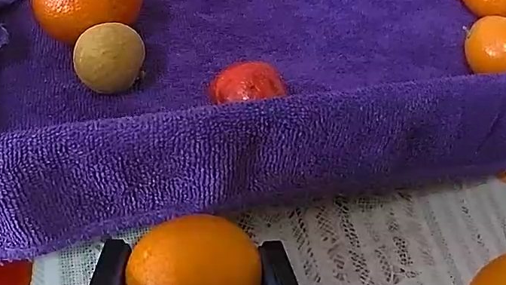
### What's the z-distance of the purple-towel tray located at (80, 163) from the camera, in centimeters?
11

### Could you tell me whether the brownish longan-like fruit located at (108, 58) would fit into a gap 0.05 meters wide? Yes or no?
yes

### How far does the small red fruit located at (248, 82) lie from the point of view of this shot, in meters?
0.14

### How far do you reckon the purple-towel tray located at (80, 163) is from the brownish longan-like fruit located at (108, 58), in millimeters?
51

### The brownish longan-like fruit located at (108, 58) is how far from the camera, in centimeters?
15

